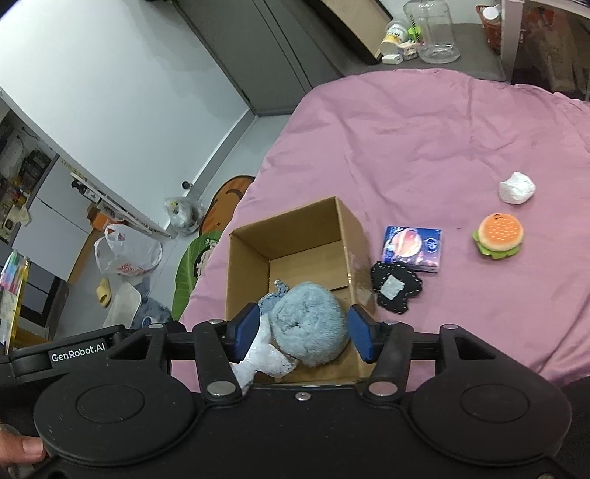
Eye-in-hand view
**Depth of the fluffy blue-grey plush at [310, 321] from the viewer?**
roughly 0.284 m

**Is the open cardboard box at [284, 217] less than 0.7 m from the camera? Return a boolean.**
true

